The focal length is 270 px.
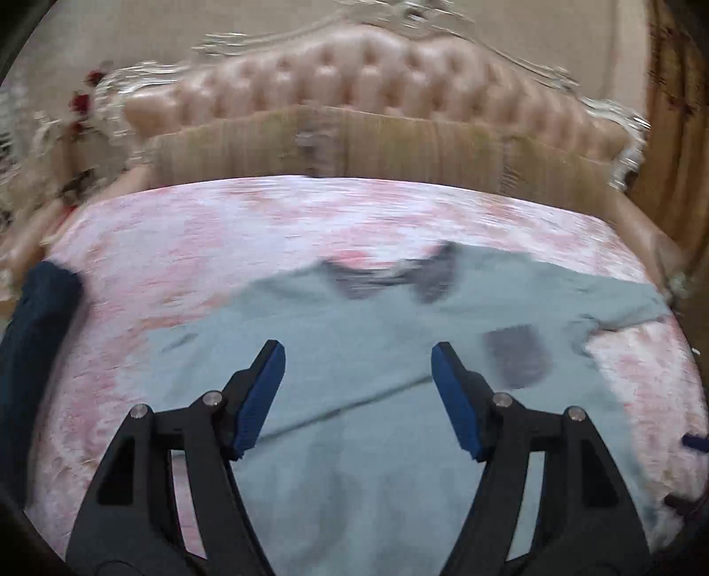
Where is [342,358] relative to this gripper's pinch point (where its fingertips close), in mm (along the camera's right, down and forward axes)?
(-13, 32, 85)

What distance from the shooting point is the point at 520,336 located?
0.233 meters

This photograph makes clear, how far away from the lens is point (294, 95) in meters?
0.665

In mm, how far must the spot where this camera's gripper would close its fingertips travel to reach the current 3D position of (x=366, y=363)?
90

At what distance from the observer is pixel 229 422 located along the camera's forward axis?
0.213 ft

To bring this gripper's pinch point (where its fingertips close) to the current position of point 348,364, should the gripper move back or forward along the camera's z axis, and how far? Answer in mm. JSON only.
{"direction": "forward", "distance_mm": 81}

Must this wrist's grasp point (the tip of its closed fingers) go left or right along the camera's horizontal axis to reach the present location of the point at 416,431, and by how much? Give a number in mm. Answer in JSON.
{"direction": "right", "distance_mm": 43}

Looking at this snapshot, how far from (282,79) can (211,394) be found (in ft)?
2.846

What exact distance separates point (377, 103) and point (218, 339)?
74.9cm

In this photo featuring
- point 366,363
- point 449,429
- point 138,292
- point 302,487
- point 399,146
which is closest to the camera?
point 302,487

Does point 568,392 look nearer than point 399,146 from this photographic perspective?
Yes

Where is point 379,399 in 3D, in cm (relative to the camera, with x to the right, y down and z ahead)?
(1.5, 9.4, 19.3)

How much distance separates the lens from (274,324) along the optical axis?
231 millimetres

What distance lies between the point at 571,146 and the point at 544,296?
89.6 cm

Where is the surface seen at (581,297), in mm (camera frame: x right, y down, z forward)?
(294, 28, 271)

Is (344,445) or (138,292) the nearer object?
(344,445)

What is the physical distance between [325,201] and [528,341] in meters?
0.323

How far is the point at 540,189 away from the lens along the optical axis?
2.187ft

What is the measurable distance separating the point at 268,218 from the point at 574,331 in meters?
0.413

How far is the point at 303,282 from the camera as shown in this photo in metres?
0.263

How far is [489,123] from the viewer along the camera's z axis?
67.7cm

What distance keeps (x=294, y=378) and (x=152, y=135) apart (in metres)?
1.016

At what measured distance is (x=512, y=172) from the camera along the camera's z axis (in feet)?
2.193

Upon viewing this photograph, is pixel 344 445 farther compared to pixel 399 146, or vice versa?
pixel 399 146

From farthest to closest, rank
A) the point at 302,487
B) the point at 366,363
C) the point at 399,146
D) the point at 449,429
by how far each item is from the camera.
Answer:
the point at 399,146, the point at 366,363, the point at 449,429, the point at 302,487

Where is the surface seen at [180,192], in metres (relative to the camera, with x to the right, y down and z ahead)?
(-0.335, -0.158, 0.414)

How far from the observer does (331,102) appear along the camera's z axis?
0.680 meters
